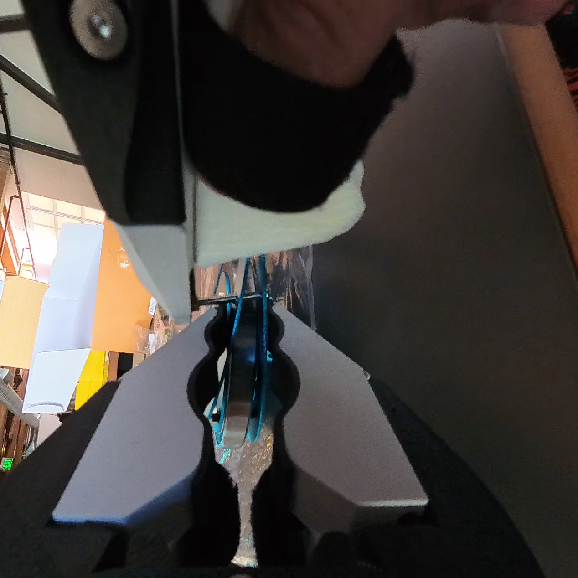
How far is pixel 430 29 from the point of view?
0.146m

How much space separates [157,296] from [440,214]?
0.090m

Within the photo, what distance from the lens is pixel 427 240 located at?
12.6 centimetres

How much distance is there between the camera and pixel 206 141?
64 mm

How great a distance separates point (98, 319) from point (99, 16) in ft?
1.868

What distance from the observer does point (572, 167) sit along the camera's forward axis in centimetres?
10.2

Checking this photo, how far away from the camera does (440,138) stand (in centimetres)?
13.0

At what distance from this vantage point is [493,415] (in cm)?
9.4

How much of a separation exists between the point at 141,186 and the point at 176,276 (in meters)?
0.032

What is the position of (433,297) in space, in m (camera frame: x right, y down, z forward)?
(0.043, 0.004, 0.118)

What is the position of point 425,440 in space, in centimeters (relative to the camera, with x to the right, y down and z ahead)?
(2.9, 3.3, 7.8)

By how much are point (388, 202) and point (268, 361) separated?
73 mm

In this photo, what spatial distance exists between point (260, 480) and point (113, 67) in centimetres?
17.4

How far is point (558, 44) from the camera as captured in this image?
0.788m

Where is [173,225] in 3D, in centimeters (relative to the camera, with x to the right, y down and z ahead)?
(-2.4, -1.2, 7.7)

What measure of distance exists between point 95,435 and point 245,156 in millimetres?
63

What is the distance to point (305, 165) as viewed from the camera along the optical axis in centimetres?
6.7

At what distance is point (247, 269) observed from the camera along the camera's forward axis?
0.155m
